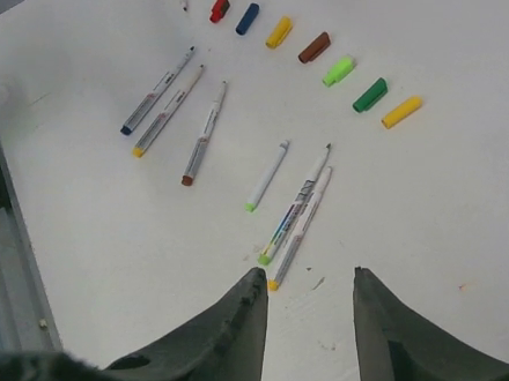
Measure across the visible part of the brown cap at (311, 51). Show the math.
Real size ~ 4.3 cm
Opposite edges: (301, 62), (329, 35)
Size in the image = sqrt((329 - 301)**2 + (62 - 35)**2) = 39 px
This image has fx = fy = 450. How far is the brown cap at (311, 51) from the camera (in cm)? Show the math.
Depth = focal length * real size / size in the image = 450 * 4.3 / 39 = 49.6 cm
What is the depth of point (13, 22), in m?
0.632
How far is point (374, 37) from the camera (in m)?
0.490
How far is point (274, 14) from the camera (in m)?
0.534
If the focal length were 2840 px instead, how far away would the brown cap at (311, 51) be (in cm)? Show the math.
Depth = focal length * real size / size in the image = 2840 * 4.3 / 39 = 313.1 cm
